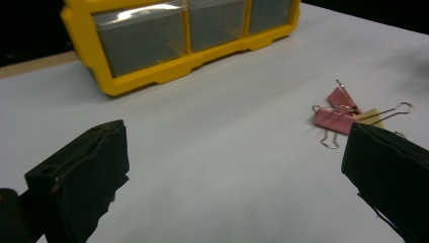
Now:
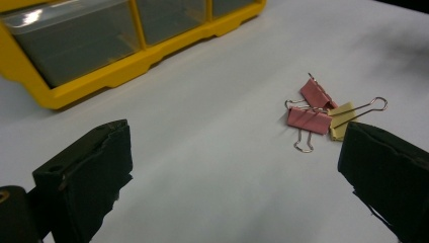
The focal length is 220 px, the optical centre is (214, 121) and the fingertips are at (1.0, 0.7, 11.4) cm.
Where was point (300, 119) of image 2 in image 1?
[327, 119]
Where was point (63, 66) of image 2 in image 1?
[124, 61]
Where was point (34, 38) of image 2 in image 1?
[110, 35]
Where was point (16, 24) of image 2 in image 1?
[101, 22]
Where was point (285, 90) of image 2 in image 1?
[313, 97]
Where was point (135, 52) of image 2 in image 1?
[180, 56]
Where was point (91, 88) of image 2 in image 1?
[142, 82]
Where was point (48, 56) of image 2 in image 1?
[116, 52]
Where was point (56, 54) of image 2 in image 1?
[122, 50]
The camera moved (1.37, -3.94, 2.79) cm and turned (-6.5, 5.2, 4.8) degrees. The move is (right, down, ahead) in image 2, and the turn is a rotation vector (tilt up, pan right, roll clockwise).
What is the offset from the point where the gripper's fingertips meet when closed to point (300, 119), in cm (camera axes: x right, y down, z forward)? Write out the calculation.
Match in image 1: (327, 119)
Lens distortion: small
Without the rotation = (327, 119) rotated by (6.5, -5.2, -4.8) degrees = (302, 86)
Parallax in y = 86 - 119 = -33 px
Pixels from centre = 86 - 121 = -35 px
Depth = (focal length * move down - pixels from centre * move ahead) / parallax = (220 * (-3.94) - (-35) * 2.79) / (-33) = (-866.8 - (-97.65)) / (-33) = -769.15 / (-33) = 23.3 cm
Right of the camera = (x - centre x) * depth / focal length = (300 - 214) * 23.3 / 220 = 9.1 cm
Down from the camera = (y - centre y) * depth / focal length = (119 - 121) * 23.3 / 220 = -0.2 cm
Offset = (right, down, depth) - fingertips = (9.1, -0.2, 23.3) - (1.0, 0.7, 11.4) = (8.1, -0.9, 11.9) cm
Between the fingers? no
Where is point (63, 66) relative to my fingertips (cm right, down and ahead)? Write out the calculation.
Match in image 1: (124, 61)
Lens distortion: small
Without the rotation = (124, 61) rotated by (6.5, -5.2, -4.8) degrees = (89, 39)
Parallax in y = 39 - 66 = -27 px
Pixels from centre = 39 - 121 = -82 px
Depth = (focal length * move down - pixels from centre * move ahead) / parallax = (220 * (-3.94) - (-82) * 2.79) / (-27) = (-866.8 - (-228.78)) / (-27) = -638.02 / (-27) = 23.6 cm
Right of the camera: about -16.4 cm
Down from the camera: about -6.0 cm
Offset = (right, down, depth) - fingertips = (-16.4, -6.0, 23.6) - (1.0, 0.7, 11.4) = (-17.4, -6.7, 12.2) cm
Between the fingers? no
